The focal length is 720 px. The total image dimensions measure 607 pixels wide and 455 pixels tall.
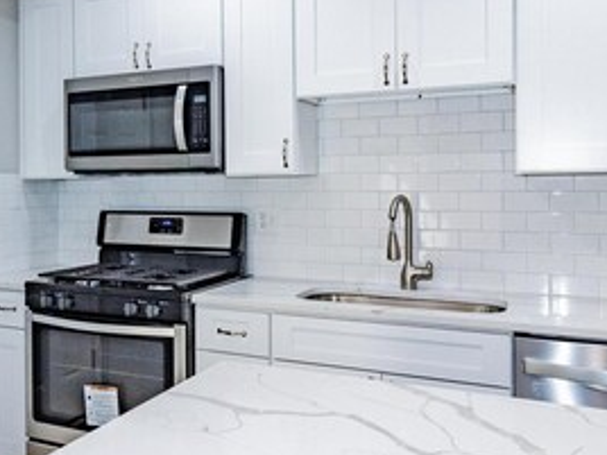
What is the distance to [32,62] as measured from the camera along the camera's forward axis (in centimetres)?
324

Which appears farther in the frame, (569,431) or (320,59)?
(320,59)

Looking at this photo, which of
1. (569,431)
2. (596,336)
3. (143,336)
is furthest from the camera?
(143,336)

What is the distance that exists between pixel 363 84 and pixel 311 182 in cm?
56

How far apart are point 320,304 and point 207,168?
29.9 inches

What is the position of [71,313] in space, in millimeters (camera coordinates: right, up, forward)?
(-944, -355, 2840)

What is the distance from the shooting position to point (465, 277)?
3.03 m

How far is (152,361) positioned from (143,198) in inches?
37.3

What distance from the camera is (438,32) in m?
2.72

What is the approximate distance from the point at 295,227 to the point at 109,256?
3.03 ft

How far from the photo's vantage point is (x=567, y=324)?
2.36m

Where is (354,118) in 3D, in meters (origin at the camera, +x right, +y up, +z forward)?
(0.19, 0.46, 3.14)

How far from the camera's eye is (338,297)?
2.99 metres

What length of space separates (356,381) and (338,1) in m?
1.78

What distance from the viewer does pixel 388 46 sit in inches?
109

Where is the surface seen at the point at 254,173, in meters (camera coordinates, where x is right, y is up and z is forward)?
(-0.21, 0.22, 2.98)

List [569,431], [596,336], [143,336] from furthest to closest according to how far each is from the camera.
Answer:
[143,336]
[596,336]
[569,431]

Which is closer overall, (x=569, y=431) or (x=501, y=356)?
(x=569, y=431)

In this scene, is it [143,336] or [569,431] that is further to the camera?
[143,336]

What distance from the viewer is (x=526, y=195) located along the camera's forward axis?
296 cm

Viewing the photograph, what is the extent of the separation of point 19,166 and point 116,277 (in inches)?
31.7

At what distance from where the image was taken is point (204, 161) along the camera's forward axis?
2939mm

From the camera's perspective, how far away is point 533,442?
117 cm
